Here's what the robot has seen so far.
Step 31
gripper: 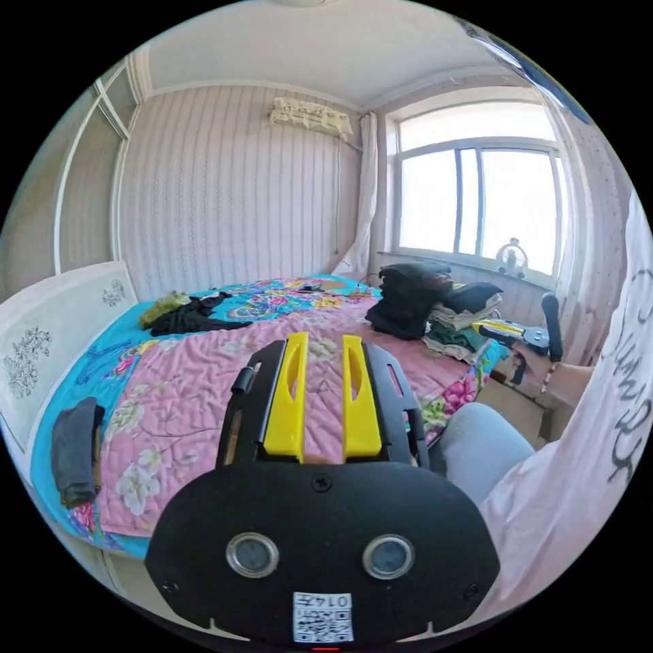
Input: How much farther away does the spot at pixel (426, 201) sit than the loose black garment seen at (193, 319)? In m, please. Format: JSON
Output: {"estimate_m": 0.86}
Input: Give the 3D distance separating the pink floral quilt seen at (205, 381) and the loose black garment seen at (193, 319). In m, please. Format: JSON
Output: {"estimate_m": 0.73}
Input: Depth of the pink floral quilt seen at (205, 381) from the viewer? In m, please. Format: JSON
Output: {"estimate_m": 0.60}
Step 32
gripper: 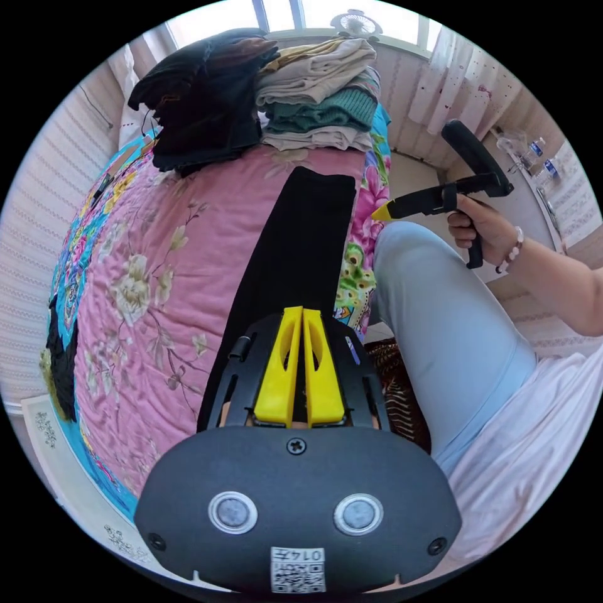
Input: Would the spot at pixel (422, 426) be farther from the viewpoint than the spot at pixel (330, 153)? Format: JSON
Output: {"estimate": false}
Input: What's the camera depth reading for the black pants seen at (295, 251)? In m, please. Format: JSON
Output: {"estimate_m": 0.29}
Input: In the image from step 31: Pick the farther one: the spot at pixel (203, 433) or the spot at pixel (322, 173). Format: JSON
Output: {"estimate": "spot at pixel (322, 173)"}
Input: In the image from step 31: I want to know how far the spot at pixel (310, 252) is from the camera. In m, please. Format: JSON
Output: {"estimate_m": 2.53}
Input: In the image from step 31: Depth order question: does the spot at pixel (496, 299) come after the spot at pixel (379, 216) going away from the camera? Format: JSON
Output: {"estimate": false}
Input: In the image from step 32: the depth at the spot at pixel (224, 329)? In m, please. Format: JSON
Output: {"estimate_m": 0.29}
